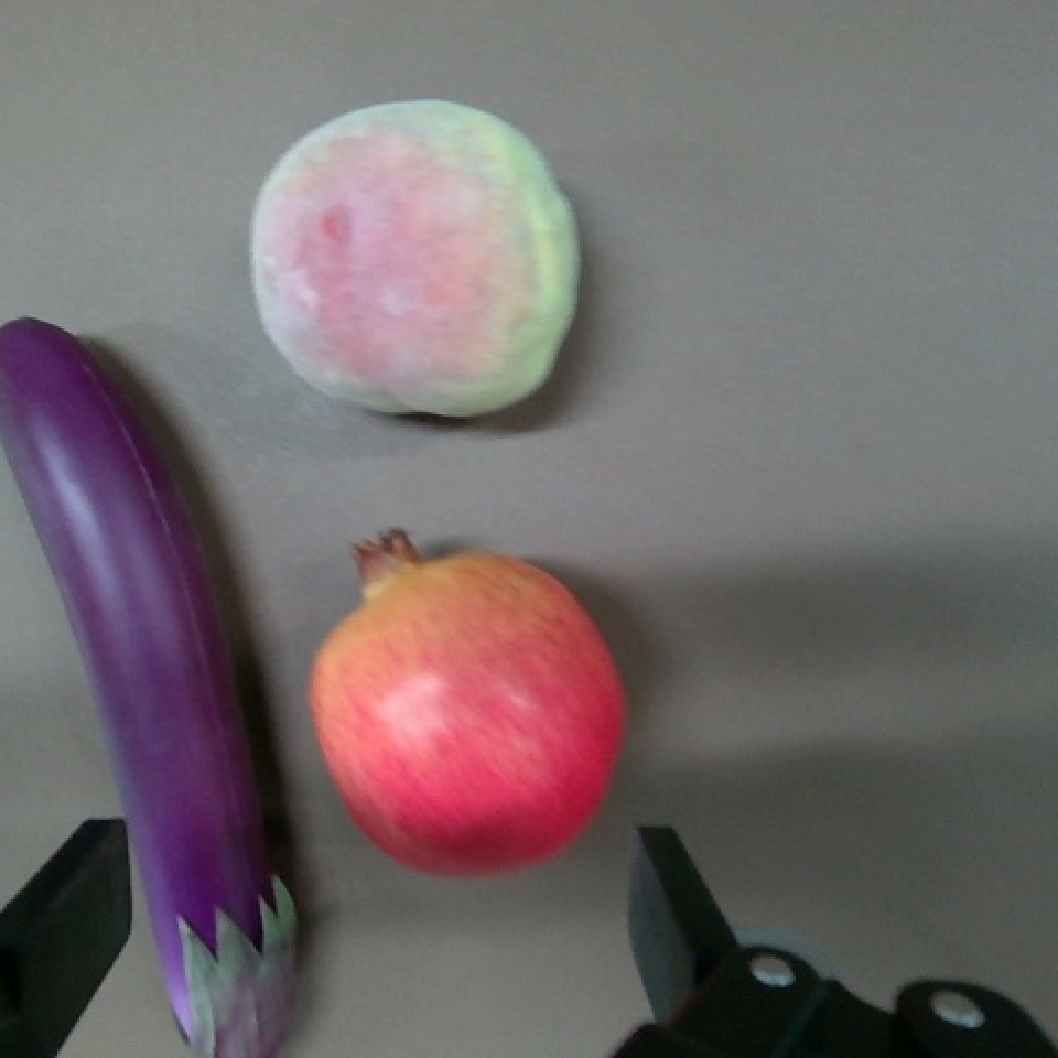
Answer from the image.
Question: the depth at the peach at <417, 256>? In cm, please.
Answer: 17.8 cm

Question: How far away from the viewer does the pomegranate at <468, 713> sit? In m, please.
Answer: 0.177 m

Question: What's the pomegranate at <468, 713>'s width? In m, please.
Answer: 0.072 m

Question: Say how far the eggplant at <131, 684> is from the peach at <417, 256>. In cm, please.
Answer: 13.4 cm

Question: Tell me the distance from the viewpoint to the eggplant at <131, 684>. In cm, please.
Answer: 22.7 cm

